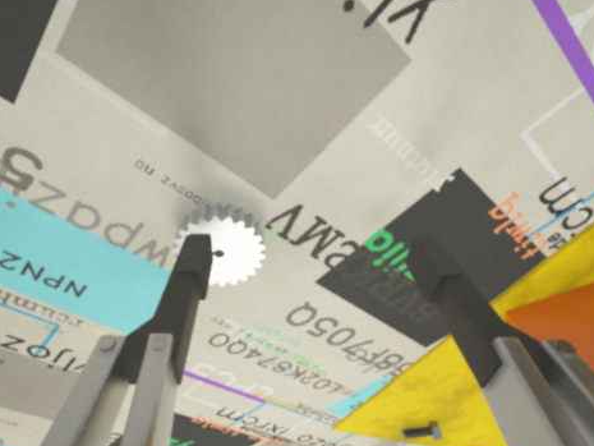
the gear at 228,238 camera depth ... 150 mm.
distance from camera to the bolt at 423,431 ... 325 mm.
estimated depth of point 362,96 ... 128 mm.
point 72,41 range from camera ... 98 mm.
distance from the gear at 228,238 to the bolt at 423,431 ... 293 mm.
